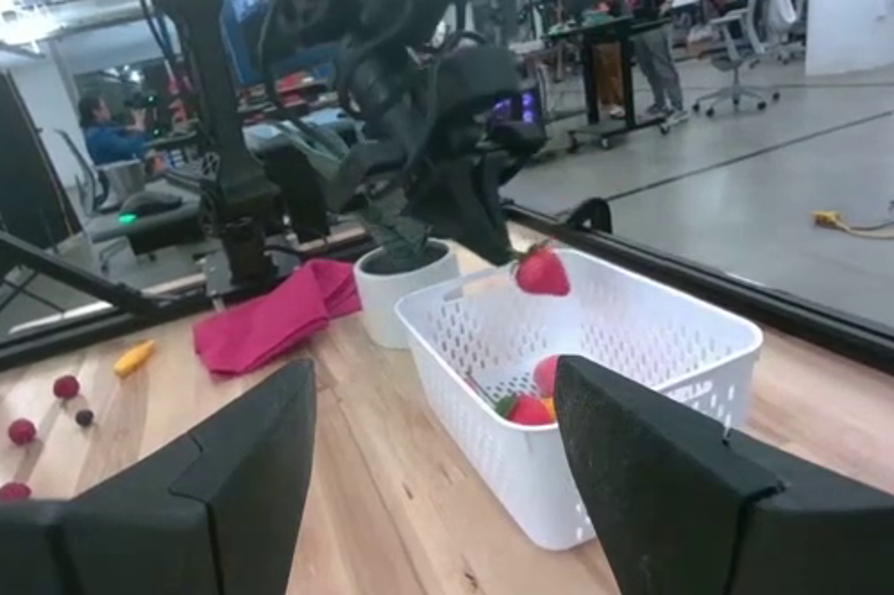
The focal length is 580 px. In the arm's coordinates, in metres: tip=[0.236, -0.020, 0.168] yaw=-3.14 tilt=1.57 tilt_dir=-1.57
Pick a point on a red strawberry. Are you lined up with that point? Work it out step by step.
Red strawberry: at (540, 274)
Spot straight below the gripper: below the picture
Offset right in the picture: about 0.079 m
Offset up in the picture: about 0.255 m
Picture right, in the arm's axes = (cos(yaw), sin(yaw)) = (cos(-3.14), sin(-3.14)) = (-1.000, -0.002)
Picture up, in the arm's axes = (-sin(yaw), cos(yaw)) = (0.002, -1.000)
Move = offset right * picture right + offset up * picture up = 0.079 * (-1.000, -0.002) + 0.255 * (0.002, -1.000) = (-0.078, -0.255) m
Goal = tip + move = (0.236, -0.020) + (-0.078, -0.255) = (0.158, -0.275) m
Distance to move = sqrt((-0.078)^2 + (-0.255)^2) = 0.267 m
Lined up (within 0.02 m)? 0.267 >= 0.02, so no
